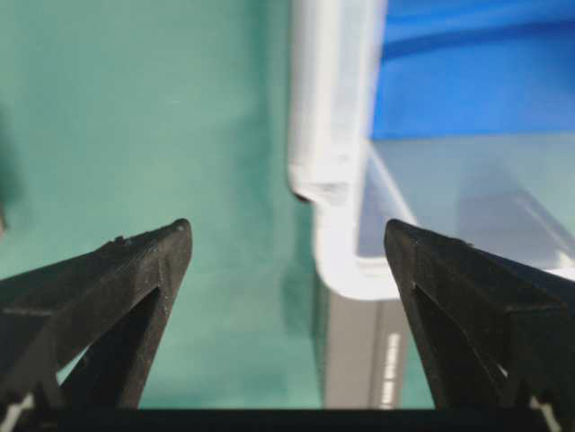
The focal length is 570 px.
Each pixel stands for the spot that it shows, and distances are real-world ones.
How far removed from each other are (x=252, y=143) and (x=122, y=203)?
0.099 meters

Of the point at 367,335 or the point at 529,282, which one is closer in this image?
the point at 529,282

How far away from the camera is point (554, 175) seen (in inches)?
15.87

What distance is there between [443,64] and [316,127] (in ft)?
0.545

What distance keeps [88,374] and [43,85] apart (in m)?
0.268

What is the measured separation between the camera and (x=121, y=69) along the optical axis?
1.138 ft

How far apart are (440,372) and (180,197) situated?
0.289 meters

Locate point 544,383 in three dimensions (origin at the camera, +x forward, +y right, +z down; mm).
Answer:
(88, 41, 27)

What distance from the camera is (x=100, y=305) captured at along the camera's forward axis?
0.343 ft

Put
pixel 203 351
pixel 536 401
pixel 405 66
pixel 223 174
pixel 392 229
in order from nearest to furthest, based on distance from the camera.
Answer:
pixel 536 401
pixel 392 229
pixel 405 66
pixel 223 174
pixel 203 351

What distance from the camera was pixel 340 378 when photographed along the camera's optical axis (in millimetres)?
370

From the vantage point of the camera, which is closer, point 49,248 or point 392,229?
point 392,229

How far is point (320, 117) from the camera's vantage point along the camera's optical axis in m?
0.211

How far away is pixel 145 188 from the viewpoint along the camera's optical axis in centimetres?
38.8

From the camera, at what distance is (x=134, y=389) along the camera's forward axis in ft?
0.414

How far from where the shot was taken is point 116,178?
0.383m

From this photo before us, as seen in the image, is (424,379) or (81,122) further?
(424,379)

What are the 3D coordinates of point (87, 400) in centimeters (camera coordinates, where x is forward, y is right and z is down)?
(12.2, -4.1, 4.0)

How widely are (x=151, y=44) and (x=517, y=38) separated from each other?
0.218 metres

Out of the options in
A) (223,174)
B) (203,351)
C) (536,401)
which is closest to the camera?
(536,401)

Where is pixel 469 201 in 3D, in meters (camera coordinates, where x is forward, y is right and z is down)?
(0.411, 0.138, -0.008)

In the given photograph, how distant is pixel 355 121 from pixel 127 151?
20.5 centimetres

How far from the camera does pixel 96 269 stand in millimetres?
116
